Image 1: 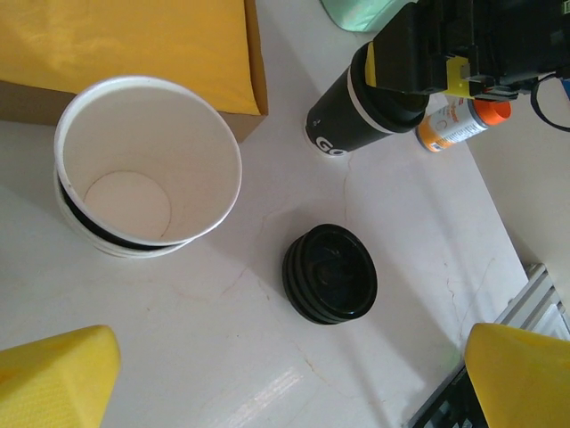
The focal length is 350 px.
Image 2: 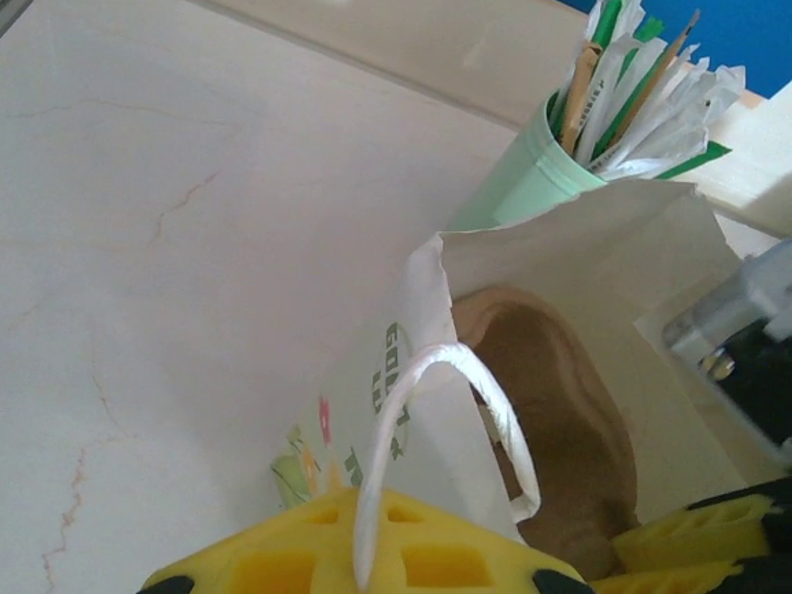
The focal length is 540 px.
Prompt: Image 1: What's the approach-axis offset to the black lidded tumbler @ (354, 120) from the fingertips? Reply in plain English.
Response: Depth-wise, along the approach, the black lidded tumbler @ (354, 120) lies in front of the fingers by 0.257 m.

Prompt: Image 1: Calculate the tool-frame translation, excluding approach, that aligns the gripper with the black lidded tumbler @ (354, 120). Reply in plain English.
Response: For the TCP to aim directly at the black lidded tumbler @ (354, 120), the required in-plane correction is 0.060 m to the right and 0.010 m up.

